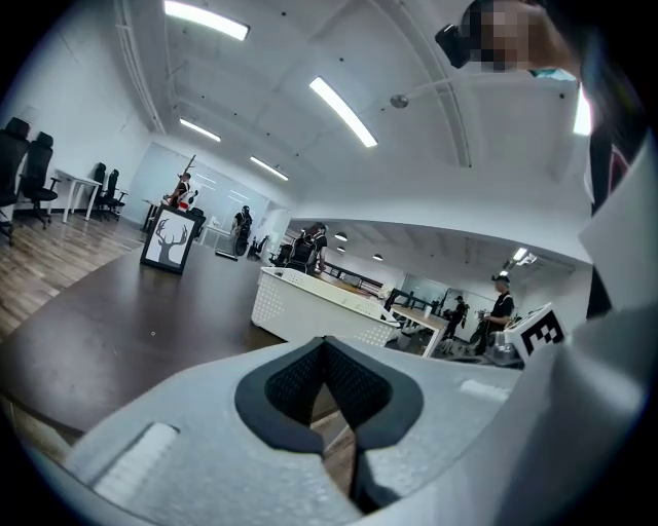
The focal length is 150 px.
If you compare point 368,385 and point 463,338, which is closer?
point 368,385

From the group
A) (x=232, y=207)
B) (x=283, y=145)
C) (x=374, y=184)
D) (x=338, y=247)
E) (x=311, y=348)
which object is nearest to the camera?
(x=311, y=348)

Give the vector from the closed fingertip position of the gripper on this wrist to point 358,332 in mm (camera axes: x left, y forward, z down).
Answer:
(-64, 208, 103)

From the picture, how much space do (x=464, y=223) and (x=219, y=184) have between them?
5903mm

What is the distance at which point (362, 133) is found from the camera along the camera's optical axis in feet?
5.742

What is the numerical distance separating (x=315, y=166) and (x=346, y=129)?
1.827m

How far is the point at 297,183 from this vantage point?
17.137 feet

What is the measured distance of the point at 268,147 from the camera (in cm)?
396.4

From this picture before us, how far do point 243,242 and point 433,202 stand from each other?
391.1 cm

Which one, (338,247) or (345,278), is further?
(338,247)

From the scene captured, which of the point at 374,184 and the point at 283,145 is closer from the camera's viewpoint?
the point at 374,184

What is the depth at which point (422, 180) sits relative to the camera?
2.523 m

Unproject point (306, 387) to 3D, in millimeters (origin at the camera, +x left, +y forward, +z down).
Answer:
(11, 79, 78)

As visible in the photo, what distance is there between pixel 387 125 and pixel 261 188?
4080 millimetres

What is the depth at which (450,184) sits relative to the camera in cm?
212.4

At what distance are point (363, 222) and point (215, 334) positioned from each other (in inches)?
138.85

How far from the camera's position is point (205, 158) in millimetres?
3400

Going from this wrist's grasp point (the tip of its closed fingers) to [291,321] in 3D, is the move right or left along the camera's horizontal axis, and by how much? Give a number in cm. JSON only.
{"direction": "left", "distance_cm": 8.6}

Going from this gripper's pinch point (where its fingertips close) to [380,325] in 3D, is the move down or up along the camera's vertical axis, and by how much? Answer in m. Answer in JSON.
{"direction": "down", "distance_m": 0.086}

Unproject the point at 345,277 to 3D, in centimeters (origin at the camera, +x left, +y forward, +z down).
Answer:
(-44.3, 330.1, 37.0)

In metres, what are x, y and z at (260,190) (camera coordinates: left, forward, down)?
(2.126, 4.666, -2.315)

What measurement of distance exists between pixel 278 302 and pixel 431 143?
337.3 centimetres

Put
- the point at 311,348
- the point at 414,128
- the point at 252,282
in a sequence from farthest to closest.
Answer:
the point at 414,128 → the point at 252,282 → the point at 311,348

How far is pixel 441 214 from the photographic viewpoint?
2195mm

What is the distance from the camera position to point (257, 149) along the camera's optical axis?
4.094m

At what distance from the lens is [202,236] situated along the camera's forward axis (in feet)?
11.010

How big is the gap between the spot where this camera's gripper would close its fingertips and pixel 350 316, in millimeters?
227
